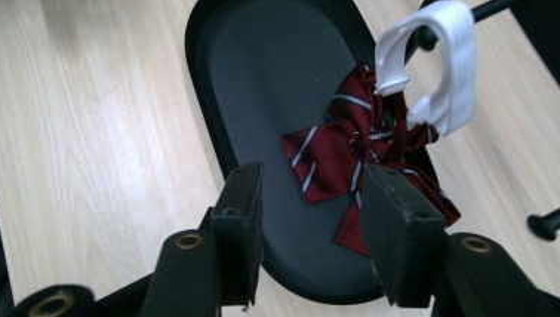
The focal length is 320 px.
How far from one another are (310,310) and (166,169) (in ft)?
0.550

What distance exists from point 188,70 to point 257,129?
0.077 metres

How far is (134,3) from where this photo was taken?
1.044 feet

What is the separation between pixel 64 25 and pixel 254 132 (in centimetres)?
21.8

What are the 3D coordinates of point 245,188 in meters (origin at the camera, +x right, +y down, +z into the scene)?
(-0.009, 0.008, 0.086)

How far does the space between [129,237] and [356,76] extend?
8.88 inches

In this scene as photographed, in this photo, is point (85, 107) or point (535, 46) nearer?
point (535, 46)

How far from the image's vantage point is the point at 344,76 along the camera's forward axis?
0.964ft

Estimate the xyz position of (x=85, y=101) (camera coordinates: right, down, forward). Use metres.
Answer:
(-0.179, -0.052, 0.296)

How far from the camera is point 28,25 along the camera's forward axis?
31.5 cm

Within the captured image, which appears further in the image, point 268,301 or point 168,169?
point 168,169

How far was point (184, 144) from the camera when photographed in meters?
0.284

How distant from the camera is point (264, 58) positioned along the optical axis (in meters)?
0.299

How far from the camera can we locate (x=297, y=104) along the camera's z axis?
289 mm

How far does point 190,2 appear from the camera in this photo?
0.317 meters

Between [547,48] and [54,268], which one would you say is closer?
[547,48]

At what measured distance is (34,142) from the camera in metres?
0.288

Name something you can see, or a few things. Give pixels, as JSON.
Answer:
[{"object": "red striped bow tie", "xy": [353, 160]}]
